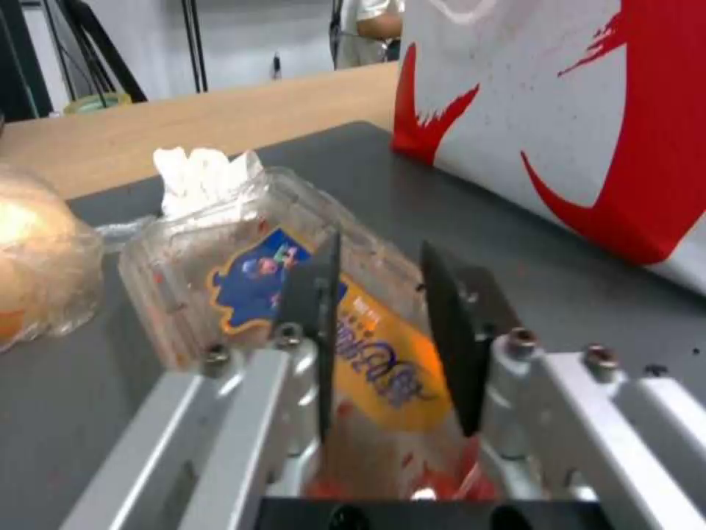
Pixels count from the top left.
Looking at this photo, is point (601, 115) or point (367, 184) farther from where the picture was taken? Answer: Point (367, 184).
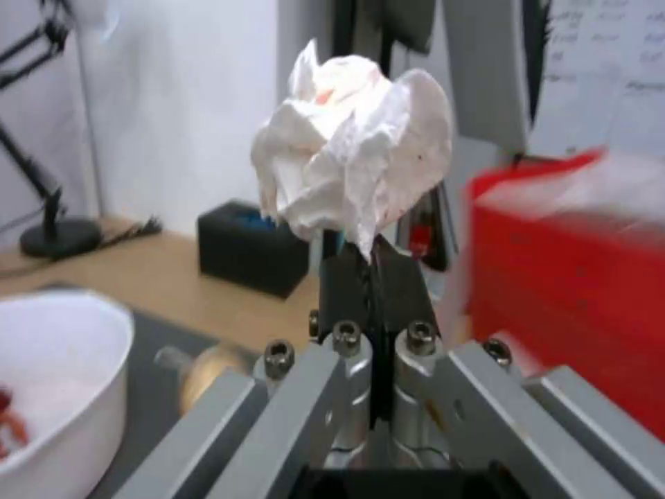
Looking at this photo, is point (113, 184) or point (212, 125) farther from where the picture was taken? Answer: Point (113, 184).
